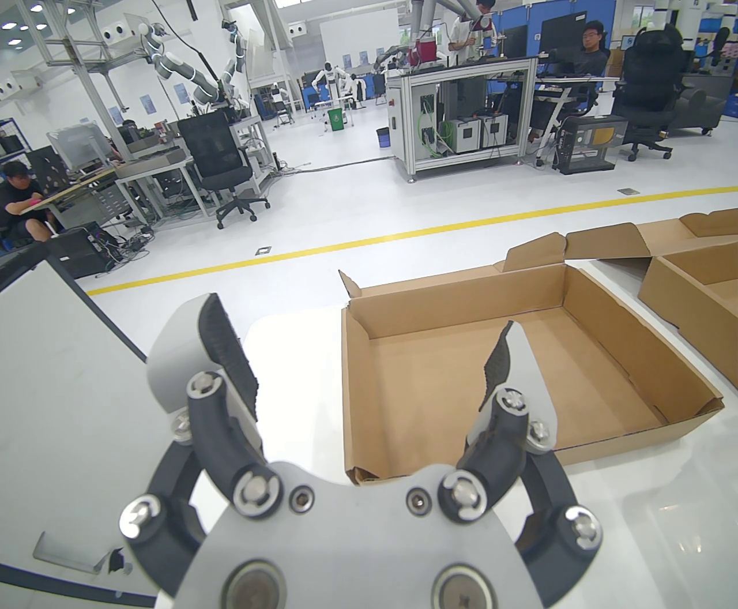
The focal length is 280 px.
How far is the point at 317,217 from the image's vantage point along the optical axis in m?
2.62

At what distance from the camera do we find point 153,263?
2.52 metres

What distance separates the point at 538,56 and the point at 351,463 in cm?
341.4

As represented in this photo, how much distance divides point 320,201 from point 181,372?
3.08 m

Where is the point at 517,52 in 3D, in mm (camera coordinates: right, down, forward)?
(1637, -2654, 2643)

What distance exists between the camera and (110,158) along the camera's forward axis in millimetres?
3408

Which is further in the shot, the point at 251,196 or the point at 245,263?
the point at 251,196

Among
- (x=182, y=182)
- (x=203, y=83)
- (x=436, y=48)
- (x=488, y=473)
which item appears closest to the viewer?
(x=488, y=473)

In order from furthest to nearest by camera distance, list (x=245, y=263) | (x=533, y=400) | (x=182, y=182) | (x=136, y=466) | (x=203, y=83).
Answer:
(x=182, y=182) > (x=203, y=83) > (x=245, y=263) > (x=136, y=466) > (x=533, y=400)

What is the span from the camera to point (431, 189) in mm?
2641

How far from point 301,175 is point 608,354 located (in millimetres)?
4130

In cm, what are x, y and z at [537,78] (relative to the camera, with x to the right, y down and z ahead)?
(162.1, -208.9, 233.9)

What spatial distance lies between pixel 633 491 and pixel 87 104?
5.71 m

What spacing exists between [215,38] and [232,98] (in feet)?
3.04

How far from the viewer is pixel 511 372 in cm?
9.4

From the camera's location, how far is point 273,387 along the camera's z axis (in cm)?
38.9

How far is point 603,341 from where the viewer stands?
326 millimetres

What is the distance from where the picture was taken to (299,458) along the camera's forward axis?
30.6cm

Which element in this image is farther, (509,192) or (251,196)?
(251,196)

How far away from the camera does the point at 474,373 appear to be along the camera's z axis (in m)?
0.34

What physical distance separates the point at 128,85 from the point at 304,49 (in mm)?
3686

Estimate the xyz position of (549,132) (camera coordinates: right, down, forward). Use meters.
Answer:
(1.877, -1.735, 2.589)
